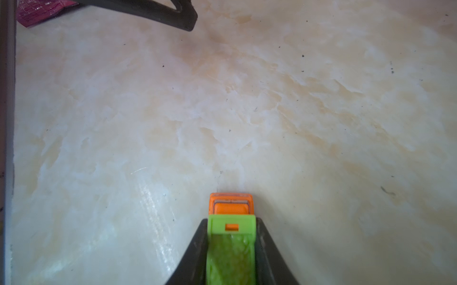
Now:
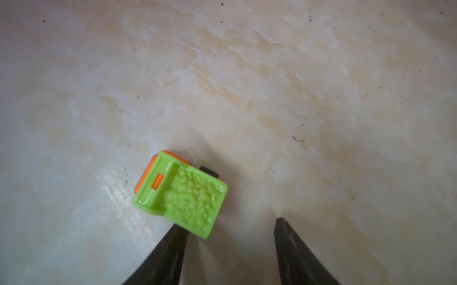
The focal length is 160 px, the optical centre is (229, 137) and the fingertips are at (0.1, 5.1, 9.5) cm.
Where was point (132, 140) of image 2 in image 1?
[224, 168]
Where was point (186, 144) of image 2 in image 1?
[271, 179]
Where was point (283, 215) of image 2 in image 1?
[377, 272]
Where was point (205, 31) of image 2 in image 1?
[287, 78]
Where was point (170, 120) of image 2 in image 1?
[257, 154]
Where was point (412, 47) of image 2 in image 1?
out of view
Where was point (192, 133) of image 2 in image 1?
[277, 169]
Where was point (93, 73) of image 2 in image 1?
[195, 108]
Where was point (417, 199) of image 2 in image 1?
out of view
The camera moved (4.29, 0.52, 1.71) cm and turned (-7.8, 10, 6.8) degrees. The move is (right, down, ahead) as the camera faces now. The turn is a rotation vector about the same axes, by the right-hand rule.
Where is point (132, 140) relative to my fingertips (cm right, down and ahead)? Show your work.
Same point in image 1: (224, 168)
Lens distortion: small
Corrected for the turn = (224, 168) rotated by (7.8, -10, -6.8) degrees = (198, 148)
Parallax in x = 198 - 132 = 66 px
Pixels from centre = 198 - 229 = -31 px
Depth = (focal length * move right - pixels from centre * move ahead) / parallax = (160 * 4.29 - (-31) * 1.71) / 66 = (686.4 - (-53.01)) / 66 = 739.41 / 66 = 11.2 cm
Right of the camera = (x - centre x) * depth / focal length = (132 - 229) * 11.2 / 160 = -6.8 cm
Down from the camera = (y - centre y) * depth / focal length = (140 - 137) * 11.2 / 160 = 0.2 cm
Offset = (right, down, depth) - fingertips = (-6.8, 0.2, 11.2) - (0.1, 5.1, 9.5) = (-6.9, -4.9, 1.7) cm
Between the fingers? no
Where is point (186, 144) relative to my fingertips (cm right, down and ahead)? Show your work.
Same point in image 1: (271, 179)
Lens distortion: small
Corrected for the turn = (271, 179) rotated by (7.8, -10, -6.8) degrees = (245, 152)
Parallax in x = 245 - 186 = 59 px
Pixels from centre = 245 - 229 = 16 px
Depth = (focal length * move right - pixels from centre * move ahead) / parallax = (160 * 4.29 - 16 * 1.71) / 59 = (686.4 - 27.36) / 59 = 659.04 / 59 = 11.2 cm
Right of the camera = (x - centre x) * depth / focal length = (186 - 229) * 11.2 / 160 = -3.0 cm
Down from the camera = (y - centre y) * depth / focal length = (144 - 137) * 11.2 / 160 = 0.5 cm
Offset = (right, down, depth) - fingertips = (-3.0, 0.5, 11.2) - (0.1, 5.1, 9.5) = (-3.1, -4.6, 1.7) cm
Between the fingers? no
